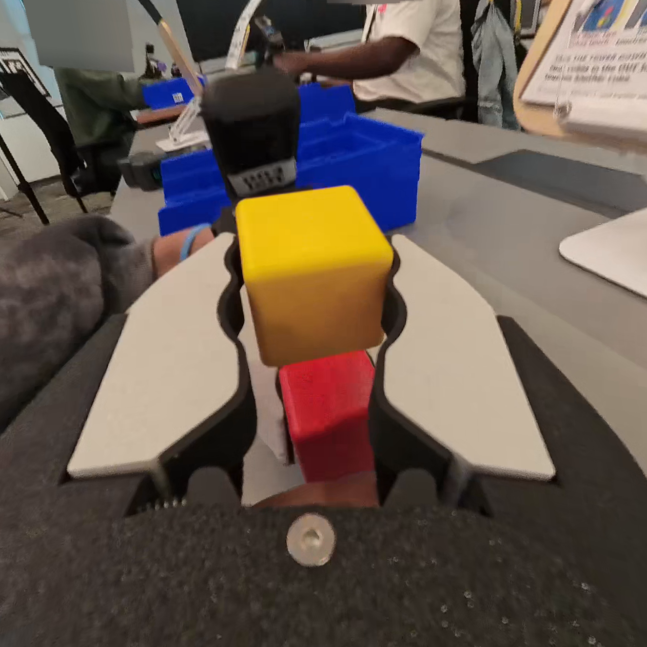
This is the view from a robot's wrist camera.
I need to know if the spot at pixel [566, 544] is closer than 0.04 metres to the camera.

No

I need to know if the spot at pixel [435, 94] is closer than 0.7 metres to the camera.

No

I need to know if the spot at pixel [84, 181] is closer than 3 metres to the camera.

Yes

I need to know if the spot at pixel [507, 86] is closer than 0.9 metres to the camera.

No

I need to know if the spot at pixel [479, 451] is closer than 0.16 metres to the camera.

Yes

